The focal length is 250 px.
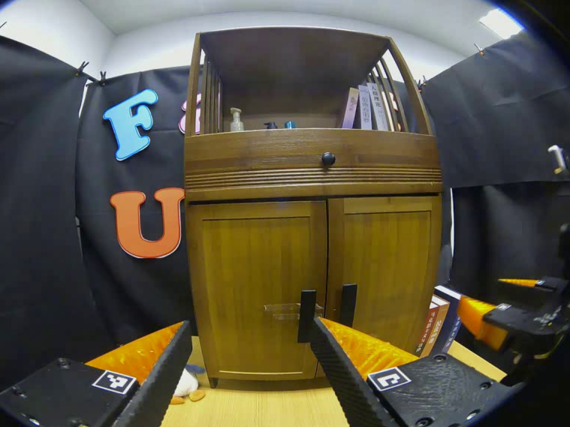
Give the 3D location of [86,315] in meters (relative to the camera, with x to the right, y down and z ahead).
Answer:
(-0.721, 0.436, 0.586)

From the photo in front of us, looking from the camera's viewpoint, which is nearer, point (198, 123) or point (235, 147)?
point (235, 147)

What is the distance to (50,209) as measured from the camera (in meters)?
0.51

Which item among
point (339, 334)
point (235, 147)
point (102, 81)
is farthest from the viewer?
point (102, 81)

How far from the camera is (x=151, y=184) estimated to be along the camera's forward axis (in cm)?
79.5

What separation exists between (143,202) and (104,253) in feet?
0.95

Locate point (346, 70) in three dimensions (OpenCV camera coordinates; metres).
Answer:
(0.225, -0.543, 0.656)

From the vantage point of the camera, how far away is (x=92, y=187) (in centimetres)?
71.3

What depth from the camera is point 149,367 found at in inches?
2.93

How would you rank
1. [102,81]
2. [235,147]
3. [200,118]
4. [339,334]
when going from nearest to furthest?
[339,334]
[235,147]
[200,118]
[102,81]

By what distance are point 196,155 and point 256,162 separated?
116 mm

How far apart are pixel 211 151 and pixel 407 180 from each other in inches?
15.29

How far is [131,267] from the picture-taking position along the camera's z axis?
77.4 centimetres

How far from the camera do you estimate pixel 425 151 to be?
442mm

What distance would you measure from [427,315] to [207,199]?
0.59 metres

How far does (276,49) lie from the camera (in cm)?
55.1

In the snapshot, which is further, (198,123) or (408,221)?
(198,123)

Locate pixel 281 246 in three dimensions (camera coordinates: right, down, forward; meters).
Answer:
(-0.005, 0.069, 0.437)

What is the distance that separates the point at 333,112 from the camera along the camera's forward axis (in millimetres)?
785

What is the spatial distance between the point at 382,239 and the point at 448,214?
2.535 feet

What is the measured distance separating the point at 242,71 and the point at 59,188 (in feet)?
2.58

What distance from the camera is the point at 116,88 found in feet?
2.40

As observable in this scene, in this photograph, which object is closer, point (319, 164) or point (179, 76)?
point (319, 164)
